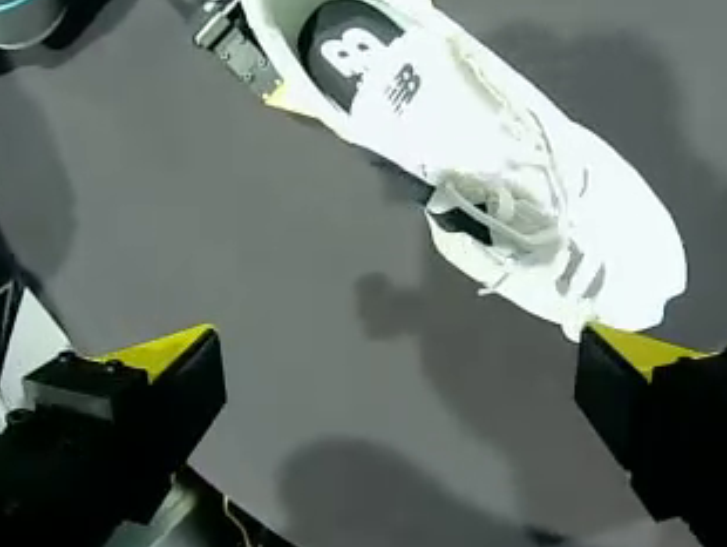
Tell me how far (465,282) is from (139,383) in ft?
0.841

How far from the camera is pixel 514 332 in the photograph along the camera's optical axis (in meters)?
0.313

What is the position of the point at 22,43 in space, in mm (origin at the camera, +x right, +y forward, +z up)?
(-294, 313, 170)

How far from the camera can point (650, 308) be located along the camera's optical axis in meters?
0.234

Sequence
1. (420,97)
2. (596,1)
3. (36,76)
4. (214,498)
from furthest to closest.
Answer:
(214,498) > (36,76) > (596,1) > (420,97)

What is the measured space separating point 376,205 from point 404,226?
0.075 ft

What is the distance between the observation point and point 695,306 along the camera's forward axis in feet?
0.913

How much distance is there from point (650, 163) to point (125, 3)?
1.405ft

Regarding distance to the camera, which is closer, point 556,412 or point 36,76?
point 556,412

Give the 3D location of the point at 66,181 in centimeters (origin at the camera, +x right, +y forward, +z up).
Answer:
(-27.2, 39.1, 6.8)

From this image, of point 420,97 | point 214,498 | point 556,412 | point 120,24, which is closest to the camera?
point 420,97

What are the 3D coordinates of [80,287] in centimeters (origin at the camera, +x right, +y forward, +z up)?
(-25.8, 40.6, -2.6)

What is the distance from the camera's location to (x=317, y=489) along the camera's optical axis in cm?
37.7

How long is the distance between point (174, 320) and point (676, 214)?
37.3 centimetres

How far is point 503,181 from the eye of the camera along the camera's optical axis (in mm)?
218

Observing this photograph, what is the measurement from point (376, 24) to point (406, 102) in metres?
0.079

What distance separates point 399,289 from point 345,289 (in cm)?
3.7

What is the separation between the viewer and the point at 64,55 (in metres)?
0.371

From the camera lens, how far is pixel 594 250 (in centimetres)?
22.5

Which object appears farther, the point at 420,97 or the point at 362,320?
the point at 362,320

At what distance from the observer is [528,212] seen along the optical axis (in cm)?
22.4

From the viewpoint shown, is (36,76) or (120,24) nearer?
(120,24)

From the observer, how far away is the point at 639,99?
0.263m
